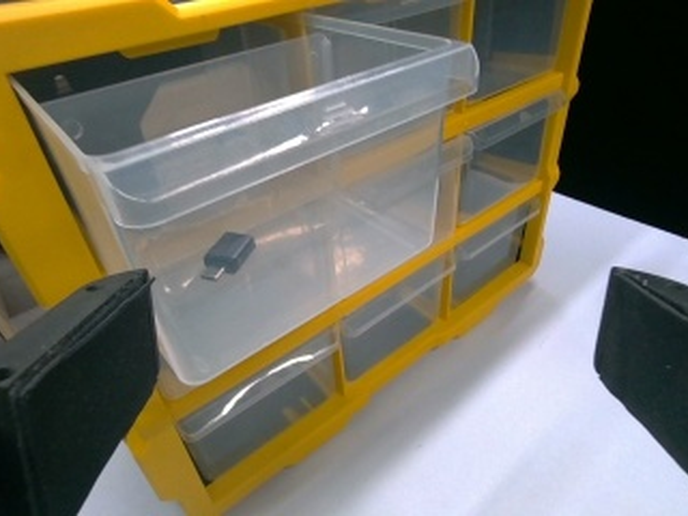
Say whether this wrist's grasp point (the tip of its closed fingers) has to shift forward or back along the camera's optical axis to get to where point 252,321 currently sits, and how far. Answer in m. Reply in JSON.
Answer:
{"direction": "forward", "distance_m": 0.034}

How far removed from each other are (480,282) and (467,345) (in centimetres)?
6.2

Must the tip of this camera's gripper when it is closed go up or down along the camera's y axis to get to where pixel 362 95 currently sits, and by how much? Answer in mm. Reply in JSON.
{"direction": "up", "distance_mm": 50}

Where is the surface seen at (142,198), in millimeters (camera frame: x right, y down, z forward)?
(-41, -12, 93)

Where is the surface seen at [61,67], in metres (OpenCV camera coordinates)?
(-0.098, -0.066, 0.157)

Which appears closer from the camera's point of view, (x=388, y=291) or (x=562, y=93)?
(x=388, y=291)

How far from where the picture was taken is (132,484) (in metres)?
0.340

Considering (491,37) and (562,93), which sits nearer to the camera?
(491,37)

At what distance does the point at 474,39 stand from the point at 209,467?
32.2cm

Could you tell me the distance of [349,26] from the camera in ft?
0.600

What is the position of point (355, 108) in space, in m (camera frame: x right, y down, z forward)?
(0.003, -0.039, 0.121)

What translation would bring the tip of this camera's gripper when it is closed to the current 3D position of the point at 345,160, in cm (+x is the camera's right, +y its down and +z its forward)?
(-0.5, -3.8, 3.2)

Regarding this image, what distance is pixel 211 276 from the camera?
12.8 centimetres

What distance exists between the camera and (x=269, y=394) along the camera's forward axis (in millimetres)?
313

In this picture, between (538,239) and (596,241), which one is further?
(596,241)

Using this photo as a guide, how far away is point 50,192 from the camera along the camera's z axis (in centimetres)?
16.0

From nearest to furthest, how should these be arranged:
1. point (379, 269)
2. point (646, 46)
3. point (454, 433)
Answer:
point (379, 269) < point (454, 433) < point (646, 46)

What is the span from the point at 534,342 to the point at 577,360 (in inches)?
1.44

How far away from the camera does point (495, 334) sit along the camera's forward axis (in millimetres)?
438

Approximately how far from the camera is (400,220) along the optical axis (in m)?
0.176

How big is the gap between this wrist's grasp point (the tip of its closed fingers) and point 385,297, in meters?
0.224

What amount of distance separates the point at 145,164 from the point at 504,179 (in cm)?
34.2

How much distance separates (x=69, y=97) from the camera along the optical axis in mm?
142

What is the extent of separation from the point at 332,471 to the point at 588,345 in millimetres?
253

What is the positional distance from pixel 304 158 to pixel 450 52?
62 mm

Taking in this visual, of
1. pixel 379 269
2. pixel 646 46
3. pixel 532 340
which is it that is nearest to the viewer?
pixel 379 269

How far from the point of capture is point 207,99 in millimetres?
171
